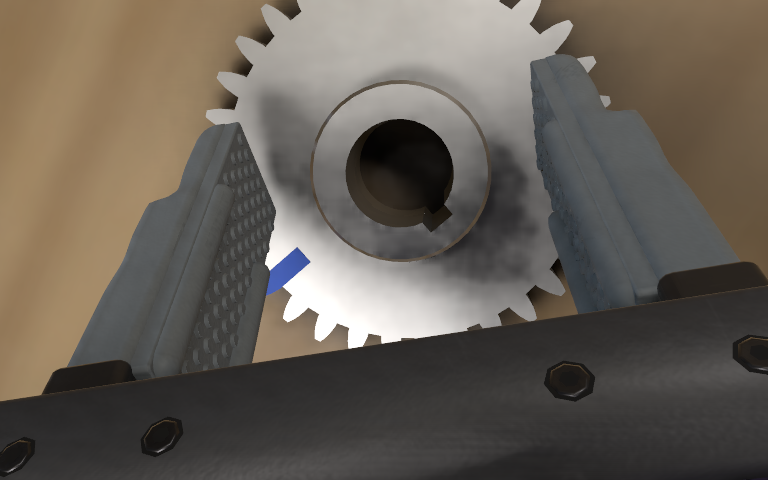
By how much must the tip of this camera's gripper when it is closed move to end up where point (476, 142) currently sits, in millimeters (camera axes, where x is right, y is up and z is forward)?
(22, 1, 6)

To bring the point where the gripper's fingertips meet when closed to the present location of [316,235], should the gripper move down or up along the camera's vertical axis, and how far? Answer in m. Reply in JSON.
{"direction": "down", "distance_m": 0.023}

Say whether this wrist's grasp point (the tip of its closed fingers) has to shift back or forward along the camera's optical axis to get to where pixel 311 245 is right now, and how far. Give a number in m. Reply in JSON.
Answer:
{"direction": "forward", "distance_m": 0.033}

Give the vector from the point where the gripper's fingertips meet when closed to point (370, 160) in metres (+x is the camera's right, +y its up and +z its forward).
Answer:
(-0.006, 0.000, 0.038)

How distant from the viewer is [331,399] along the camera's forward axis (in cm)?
6.5

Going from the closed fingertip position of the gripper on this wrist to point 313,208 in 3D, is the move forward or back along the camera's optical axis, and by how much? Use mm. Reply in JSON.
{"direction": "forward", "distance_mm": 31}

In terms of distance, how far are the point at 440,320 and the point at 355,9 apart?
93 millimetres

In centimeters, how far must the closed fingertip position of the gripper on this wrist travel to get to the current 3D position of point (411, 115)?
1.1

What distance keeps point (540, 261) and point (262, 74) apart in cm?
9.6

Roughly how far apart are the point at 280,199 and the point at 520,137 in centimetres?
7.2

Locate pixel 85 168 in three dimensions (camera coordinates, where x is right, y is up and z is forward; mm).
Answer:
(-96, 23, 199)

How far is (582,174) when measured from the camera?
10.2cm

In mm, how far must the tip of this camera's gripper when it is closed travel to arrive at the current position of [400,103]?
13

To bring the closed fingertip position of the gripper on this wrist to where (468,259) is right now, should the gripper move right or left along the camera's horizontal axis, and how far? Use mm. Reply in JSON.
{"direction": "right", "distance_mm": 23}

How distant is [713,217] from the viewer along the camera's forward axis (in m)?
0.18

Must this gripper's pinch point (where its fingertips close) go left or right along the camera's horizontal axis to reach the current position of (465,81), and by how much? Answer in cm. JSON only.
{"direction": "right", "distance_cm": 2.1}

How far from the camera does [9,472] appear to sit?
0.07 m

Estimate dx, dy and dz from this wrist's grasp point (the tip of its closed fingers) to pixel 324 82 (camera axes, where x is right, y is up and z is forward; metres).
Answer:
(-0.019, 0.020, 0.023)

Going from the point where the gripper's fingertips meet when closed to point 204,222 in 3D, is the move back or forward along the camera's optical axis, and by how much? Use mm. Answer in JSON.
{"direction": "back", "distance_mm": 35}

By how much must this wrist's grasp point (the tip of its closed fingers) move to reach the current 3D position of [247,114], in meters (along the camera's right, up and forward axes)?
(-0.042, 0.012, 0.027)
